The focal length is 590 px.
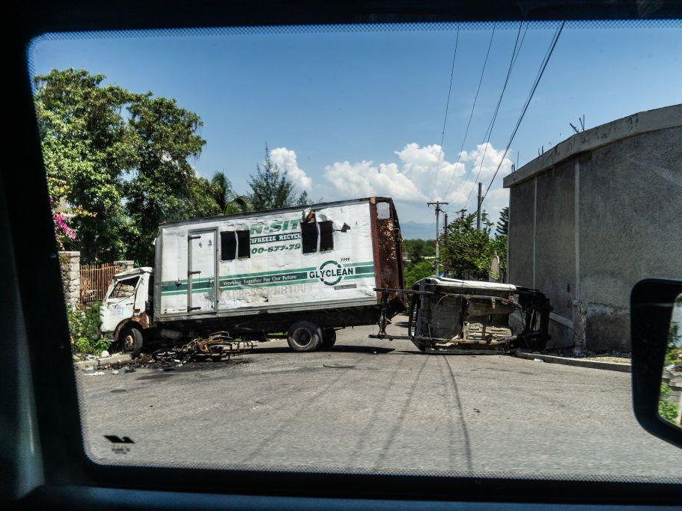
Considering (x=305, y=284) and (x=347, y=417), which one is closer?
(x=347, y=417)

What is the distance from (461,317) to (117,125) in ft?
29.2

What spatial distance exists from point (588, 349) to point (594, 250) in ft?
3.53

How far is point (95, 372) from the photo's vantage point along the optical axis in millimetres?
4108

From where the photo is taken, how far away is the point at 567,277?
5.84 meters

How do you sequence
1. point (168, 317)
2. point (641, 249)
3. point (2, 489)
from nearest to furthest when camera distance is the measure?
point (2, 489) → point (641, 249) → point (168, 317)

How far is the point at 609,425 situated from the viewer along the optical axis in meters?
3.29

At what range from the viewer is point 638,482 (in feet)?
6.29

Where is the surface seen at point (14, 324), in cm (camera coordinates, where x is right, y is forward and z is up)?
(-116, 209, -24)

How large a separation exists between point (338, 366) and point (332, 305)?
482 centimetres

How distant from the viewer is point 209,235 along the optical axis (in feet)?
33.1

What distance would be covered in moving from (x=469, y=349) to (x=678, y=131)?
7.07 metres

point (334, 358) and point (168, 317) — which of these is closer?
point (334, 358)

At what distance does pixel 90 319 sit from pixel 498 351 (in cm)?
785

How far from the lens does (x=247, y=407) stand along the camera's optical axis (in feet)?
12.5

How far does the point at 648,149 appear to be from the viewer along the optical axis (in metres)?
4.17

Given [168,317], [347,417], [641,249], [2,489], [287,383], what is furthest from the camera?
[168,317]

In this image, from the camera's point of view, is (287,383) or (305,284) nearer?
(287,383)

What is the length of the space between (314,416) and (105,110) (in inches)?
84.4

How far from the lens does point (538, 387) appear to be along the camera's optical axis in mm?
5009

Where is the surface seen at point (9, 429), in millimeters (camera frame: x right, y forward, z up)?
(-1157, 2060, -606)

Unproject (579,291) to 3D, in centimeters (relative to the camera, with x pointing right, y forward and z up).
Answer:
(233, 577, -35)

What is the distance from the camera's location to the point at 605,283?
16.7ft
